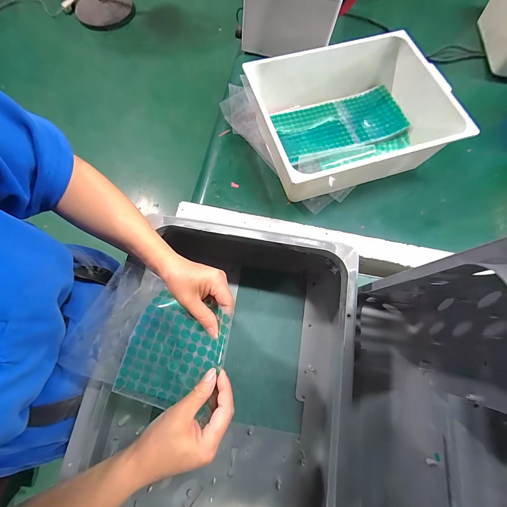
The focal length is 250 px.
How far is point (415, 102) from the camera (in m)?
0.449
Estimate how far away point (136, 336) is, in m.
0.286
